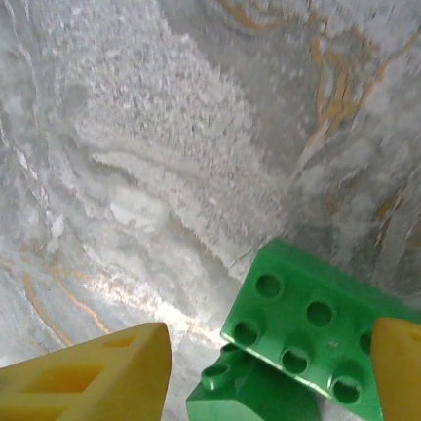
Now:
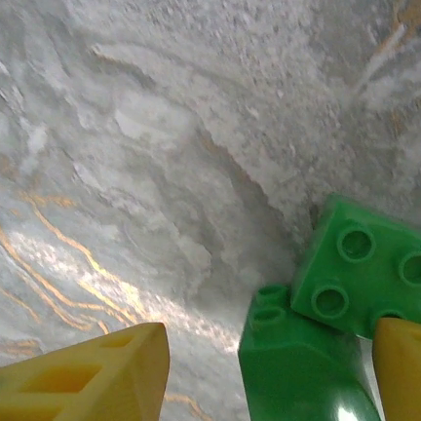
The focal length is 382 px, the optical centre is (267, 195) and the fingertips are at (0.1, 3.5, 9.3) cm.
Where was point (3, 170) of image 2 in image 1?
[35, 250]
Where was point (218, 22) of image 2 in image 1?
[181, 130]
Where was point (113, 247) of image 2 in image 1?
[113, 310]
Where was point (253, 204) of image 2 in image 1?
[217, 275]
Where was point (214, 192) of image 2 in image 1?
[186, 266]
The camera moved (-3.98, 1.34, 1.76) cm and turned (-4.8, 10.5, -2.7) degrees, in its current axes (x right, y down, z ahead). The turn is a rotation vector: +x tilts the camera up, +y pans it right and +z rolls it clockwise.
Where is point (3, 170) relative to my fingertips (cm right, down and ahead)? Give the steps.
Match in image 1: (35, 250)
Lens distortion: small
Without the rotation = (35, 250) rotated by (4.8, -10.5, 2.7) degrees = (-74, 209)
Shift in x = -74 - 3 = -77 px
Pixels from centre = -74 - 267 = -341 px
Depth = (focal length × move right - pixels from centre × move ahead) / shift = (382 × (-3.98) - (-341) × 1.76) / (-77) = (-1520.36 - (-600.16)) / (-77) = -920.2 / (-77) = 12.0 cm
Right of the camera = (x - centre x) × depth / focal length = (3 - 267) × 12.0 / 382 = -8.3 cm
Down from the camera = (y - centre y) × depth / focal length = (170 - 195) × 12.0 / 382 = -0.8 cm
Offset = (right, down, depth) - fingertips = (-8.3, -0.8, 12.0) - (0.1, 3.5, 9.3) = (-8.4, -4.3, 2.7) cm
Would the fingertips close on that exact spot? no
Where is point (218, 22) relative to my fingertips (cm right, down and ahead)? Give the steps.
Match in image 1: (181, 130)
Lens distortion: small
Without the rotation = (181, 130) rotated by (4.8, -10.5, 2.7) degrees = (105, 85)
Shift in x = 105 - 218 = -113 px
Pixels from centre = 105 - 267 = -162 px
Depth = (focal length × move right - pixels from centre × move ahead) / shift = (382 × (-3.98) - (-162) × 1.76) / (-113) = (-1520.36 - (-285.12)) / (-113) = -1235.24 / (-113) = 10.9 cm
Right of the camera = (x - centre x) × depth / focal length = (218 - 267) × 10.9 / 382 = -1.4 cm
Down from the camera = (y - centre y) × depth / focal length = (22 - 195) × 10.9 / 382 = -4.9 cm
Offset = (right, down, depth) - fingertips = (-1.4, -4.9, 10.9) - (0.1, 3.5, 9.3) = (-1.5, -8.4, 1.6) cm
Would the fingertips close on that exact spot? no
